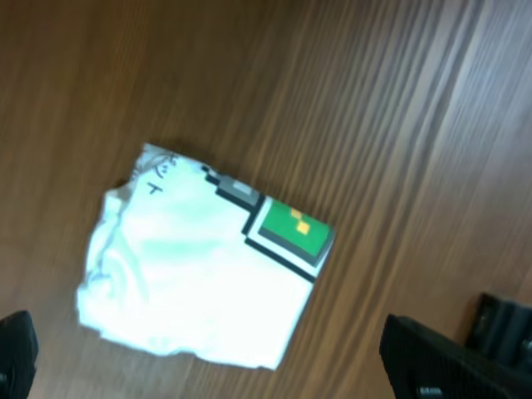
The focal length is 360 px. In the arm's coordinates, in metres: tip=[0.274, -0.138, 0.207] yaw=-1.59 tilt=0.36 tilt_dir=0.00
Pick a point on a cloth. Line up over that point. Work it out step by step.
Cloth: at (206, 255)
Where the gripper would land: (220, 226)
Gap right in the picture ≈ -0.011 m
Gap up in the picture ≈ -0.022 m
Picture right, in the arm's axes = (cos(yaw), sin(yaw)) = (cos(-1.59), sin(-1.59)) = (-0.019, -1.000)
Picture up, in the arm's axes = (-sin(yaw), cos(yaw)) = (1.000, -0.019)
Move = gap right * picture right + gap up * picture up = -0.011 * (-0.019, -1.000) + (-0.022) * (1.000, -0.019) = (-0.022, 0.011) m
Target = tip + move = (0.274, -0.138) + (-0.022, 0.011) = (0.252, -0.127) m
Length of the move = sqrt((-0.022)^2 + 0.011^2) = 0.025 m
Lined up before the move (within 0.02 m)? 0.025 >= 0.02, so no
